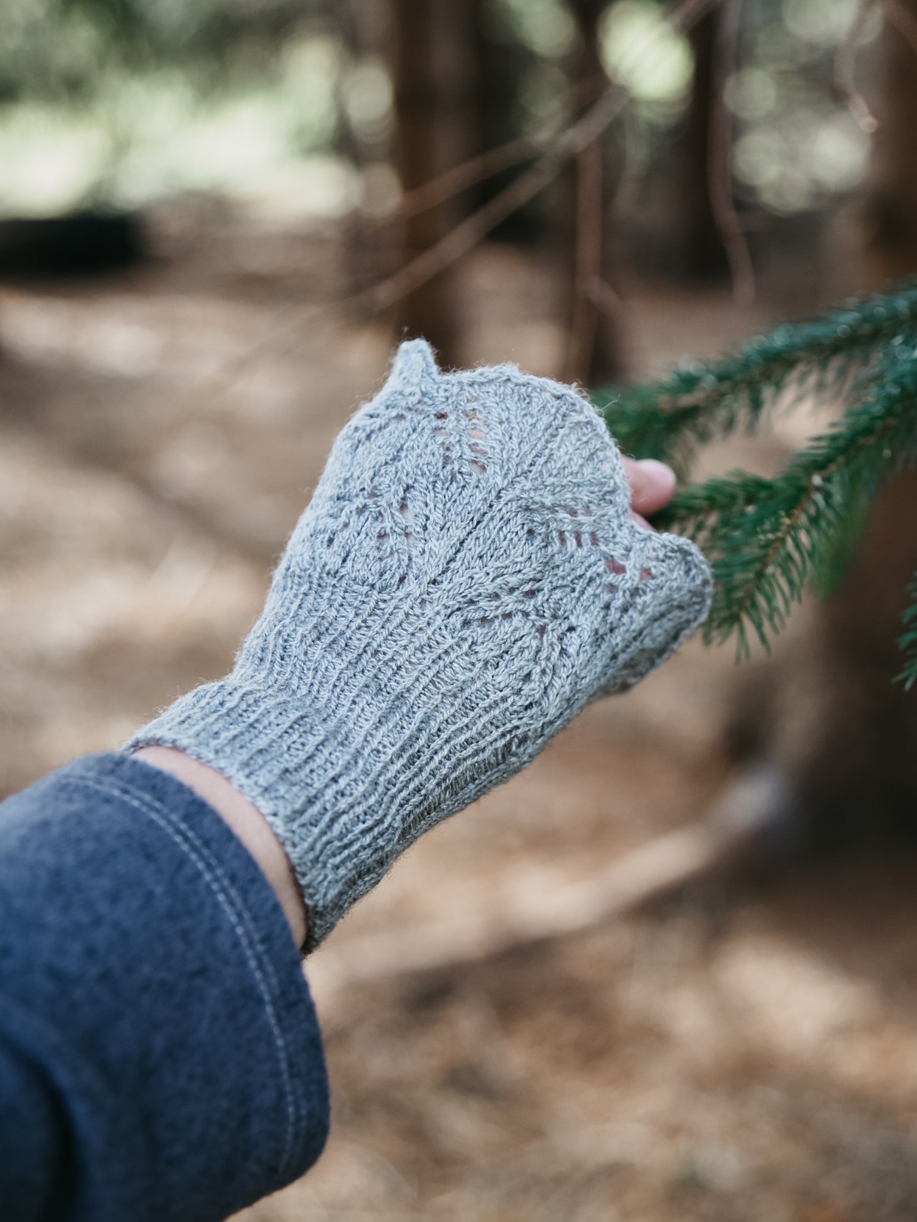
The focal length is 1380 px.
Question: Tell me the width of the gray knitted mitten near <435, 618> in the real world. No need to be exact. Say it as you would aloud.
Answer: one hundred two millimetres

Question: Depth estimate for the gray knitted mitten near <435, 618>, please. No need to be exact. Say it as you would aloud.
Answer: four hundred seventeen millimetres

